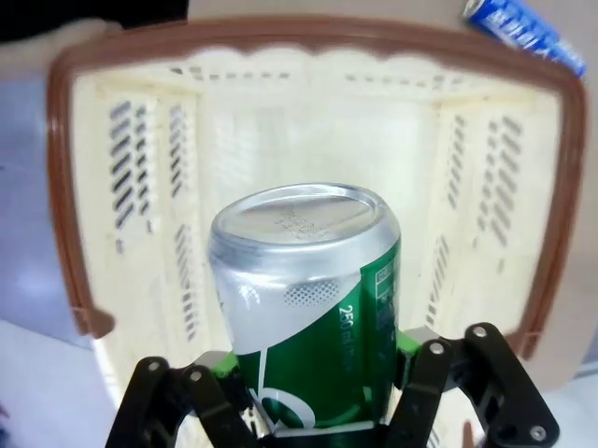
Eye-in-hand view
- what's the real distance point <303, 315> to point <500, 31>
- About 31.8 cm apart.
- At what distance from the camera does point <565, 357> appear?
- 38.1 cm from the camera.
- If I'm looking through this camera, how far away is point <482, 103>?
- Depth: 20.1 cm.
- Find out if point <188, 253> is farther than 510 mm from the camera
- No
